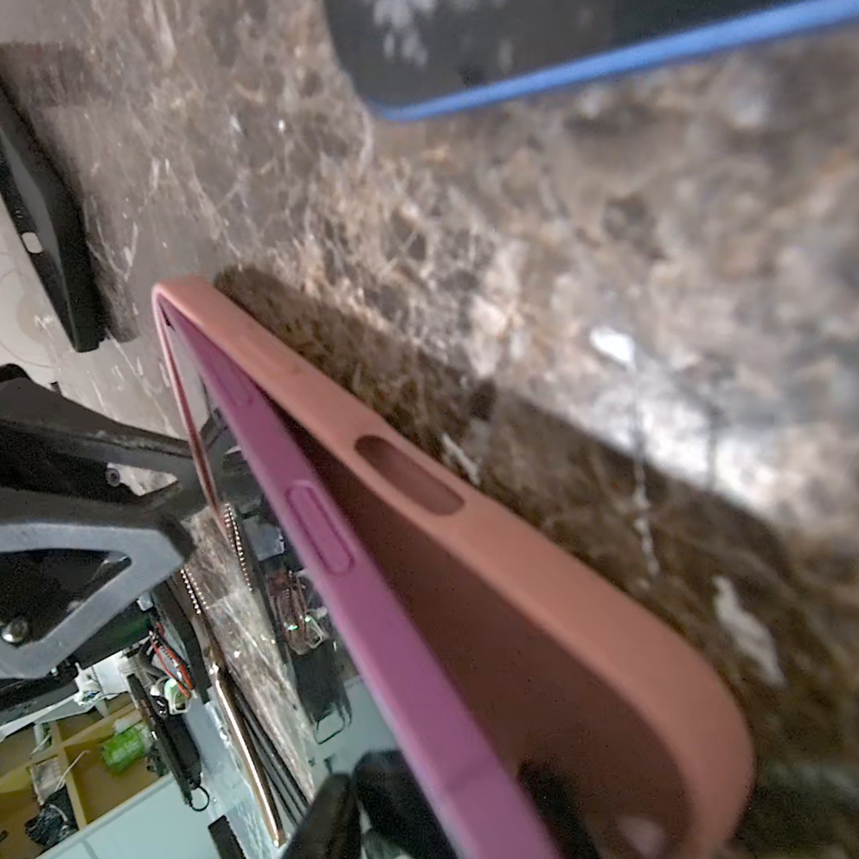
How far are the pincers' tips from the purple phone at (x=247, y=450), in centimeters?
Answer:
6.1
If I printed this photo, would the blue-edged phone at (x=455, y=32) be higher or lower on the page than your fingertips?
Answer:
higher
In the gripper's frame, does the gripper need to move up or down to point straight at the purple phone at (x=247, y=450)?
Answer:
up
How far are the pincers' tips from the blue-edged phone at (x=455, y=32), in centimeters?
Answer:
9.7
